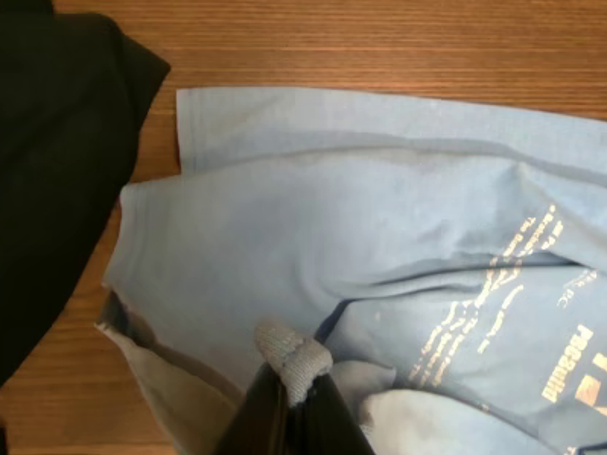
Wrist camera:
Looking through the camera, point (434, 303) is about 328mm away.
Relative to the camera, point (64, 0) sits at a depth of 301mm.
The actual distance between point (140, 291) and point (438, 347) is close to 197mm.
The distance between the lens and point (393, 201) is 319mm.
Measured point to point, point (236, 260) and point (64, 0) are 196mm apart.
